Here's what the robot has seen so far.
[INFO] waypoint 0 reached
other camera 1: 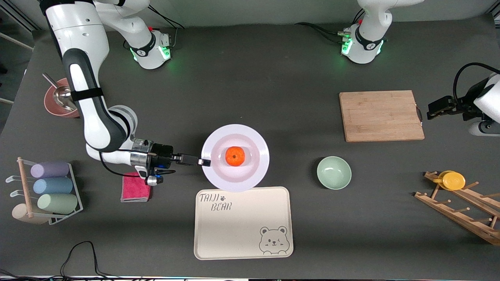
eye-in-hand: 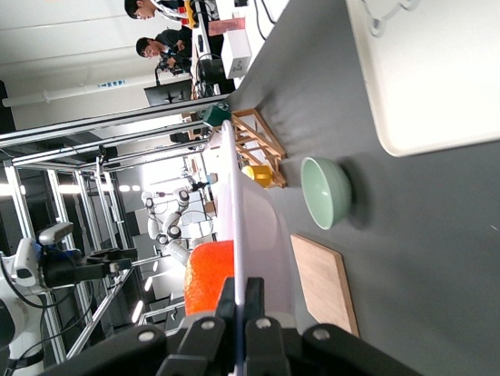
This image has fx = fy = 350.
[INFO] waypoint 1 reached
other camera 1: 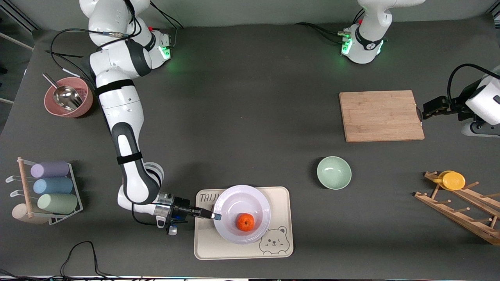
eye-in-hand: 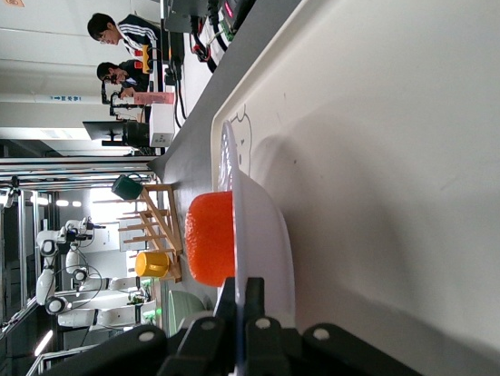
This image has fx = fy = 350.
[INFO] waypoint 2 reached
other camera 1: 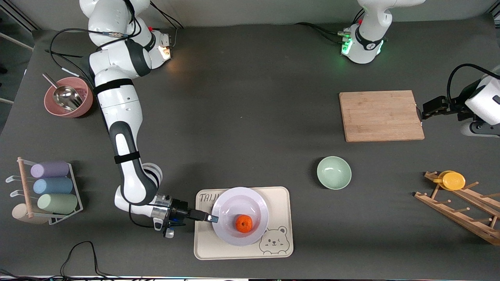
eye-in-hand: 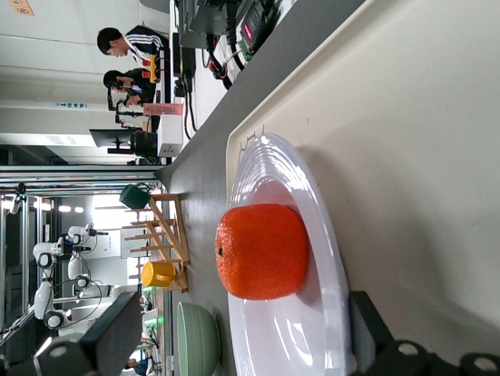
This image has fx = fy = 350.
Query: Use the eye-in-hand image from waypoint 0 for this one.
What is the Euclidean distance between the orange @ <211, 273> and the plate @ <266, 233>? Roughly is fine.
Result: About 4 centimeters, straight-line.
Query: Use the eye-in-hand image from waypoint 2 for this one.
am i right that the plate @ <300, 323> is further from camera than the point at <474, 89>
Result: yes
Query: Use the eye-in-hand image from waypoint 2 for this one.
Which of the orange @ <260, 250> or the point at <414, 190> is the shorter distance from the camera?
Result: Going with the point at <414, 190>.
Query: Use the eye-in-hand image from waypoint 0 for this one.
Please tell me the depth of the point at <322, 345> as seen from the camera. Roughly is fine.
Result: I'd estimate 11 centimeters.
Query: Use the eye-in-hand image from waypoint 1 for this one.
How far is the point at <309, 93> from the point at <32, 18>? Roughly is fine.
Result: That's roughly 432 centimeters.
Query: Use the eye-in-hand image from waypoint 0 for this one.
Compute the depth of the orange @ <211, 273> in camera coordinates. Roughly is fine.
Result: Roughly 20 centimeters from the viewpoint.
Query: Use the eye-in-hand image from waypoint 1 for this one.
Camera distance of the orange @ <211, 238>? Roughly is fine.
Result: Somewhere near 21 centimeters.
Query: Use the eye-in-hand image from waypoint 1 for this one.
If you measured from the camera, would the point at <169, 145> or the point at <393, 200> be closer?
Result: The point at <393, 200>, it seems.
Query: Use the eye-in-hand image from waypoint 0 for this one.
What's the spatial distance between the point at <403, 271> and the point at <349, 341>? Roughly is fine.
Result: Just about 45 centimeters.
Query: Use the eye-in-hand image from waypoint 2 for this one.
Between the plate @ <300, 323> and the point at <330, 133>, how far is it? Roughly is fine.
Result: Roughly 14 centimeters in a straight line.
